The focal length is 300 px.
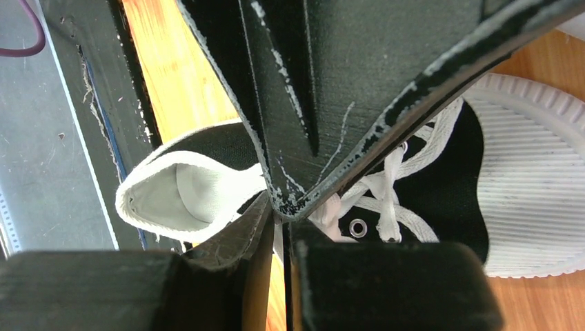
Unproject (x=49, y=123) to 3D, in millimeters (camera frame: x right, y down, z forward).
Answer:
(-319, -54, 389)

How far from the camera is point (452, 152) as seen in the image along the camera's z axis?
0.399ft

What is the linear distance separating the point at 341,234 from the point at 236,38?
0.101 meters

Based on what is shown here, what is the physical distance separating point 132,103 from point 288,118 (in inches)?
10.74

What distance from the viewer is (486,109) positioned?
0.114 m

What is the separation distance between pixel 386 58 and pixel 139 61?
0.964ft

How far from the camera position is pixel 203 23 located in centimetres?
6.9

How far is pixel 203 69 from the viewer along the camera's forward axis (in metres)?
0.237

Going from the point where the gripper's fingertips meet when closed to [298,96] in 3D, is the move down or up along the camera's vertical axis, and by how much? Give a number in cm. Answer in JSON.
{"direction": "up", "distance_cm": 3.3}

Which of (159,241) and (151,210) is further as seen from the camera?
(159,241)

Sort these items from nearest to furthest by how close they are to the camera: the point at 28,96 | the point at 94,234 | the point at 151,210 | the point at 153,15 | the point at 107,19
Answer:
the point at 151,210, the point at 153,15, the point at 107,19, the point at 94,234, the point at 28,96

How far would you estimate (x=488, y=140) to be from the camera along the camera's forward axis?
11.4 cm

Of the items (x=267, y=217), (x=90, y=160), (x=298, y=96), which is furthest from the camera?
(x=90, y=160)

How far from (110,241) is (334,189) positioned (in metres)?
0.378

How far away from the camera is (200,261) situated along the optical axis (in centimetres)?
7.1

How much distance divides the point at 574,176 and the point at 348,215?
0.273 feet

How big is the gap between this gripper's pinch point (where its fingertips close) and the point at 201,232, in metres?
0.046

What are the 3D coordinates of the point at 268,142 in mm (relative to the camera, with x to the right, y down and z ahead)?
(-6, -6, 89)

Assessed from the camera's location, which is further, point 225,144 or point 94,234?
point 94,234

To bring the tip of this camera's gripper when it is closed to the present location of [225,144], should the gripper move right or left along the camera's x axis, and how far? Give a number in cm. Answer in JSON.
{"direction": "left", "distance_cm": 2.7}

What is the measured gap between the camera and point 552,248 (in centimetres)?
10.9

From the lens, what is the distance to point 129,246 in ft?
1.117

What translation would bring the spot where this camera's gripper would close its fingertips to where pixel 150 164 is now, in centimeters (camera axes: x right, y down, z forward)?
(-7.1, -1.8, 1.5)

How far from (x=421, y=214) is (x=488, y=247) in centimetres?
2.7

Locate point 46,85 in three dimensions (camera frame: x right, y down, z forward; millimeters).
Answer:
(-309, -100, 372)

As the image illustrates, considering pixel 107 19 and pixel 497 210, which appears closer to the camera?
pixel 497 210

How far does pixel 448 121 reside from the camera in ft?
0.393
